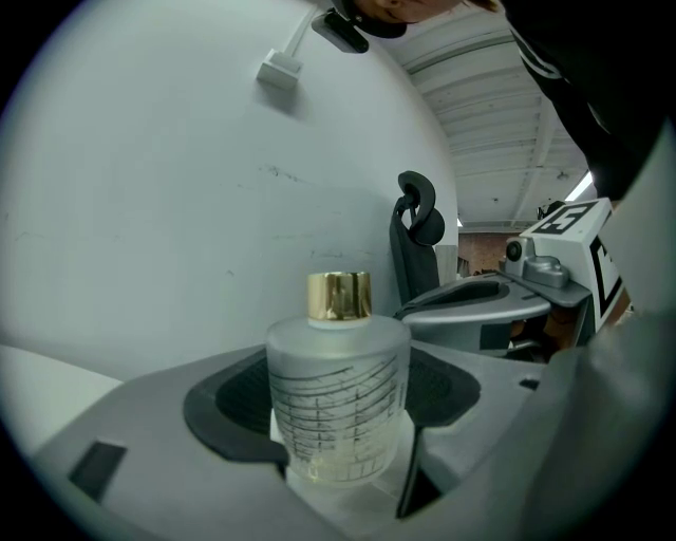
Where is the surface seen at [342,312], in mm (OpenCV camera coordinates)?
(2, 19, 67)

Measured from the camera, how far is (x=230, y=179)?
18.9cm

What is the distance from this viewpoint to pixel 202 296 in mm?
176

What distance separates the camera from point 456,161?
2.02m

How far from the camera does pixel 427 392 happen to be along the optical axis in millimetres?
58

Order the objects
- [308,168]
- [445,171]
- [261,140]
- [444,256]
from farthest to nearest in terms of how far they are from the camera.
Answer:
[445,171] > [444,256] > [308,168] > [261,140]

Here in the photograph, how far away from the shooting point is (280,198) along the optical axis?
24.6cm

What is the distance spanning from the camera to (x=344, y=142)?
335mm

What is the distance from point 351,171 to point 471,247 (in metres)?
6.24

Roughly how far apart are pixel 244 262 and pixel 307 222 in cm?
13.2

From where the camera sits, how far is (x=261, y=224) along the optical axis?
22.9cm

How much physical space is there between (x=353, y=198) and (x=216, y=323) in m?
0.37

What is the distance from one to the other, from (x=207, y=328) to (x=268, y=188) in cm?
23.1

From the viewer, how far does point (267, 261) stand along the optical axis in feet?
0.79

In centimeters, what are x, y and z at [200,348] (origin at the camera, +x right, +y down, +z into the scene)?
(-19.6, 11.4, 16.8)

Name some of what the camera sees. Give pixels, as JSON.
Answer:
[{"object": "small frosted bottle", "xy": [338, 408]}]

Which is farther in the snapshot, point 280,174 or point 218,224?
point 280,174

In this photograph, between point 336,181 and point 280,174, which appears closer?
point 280,174
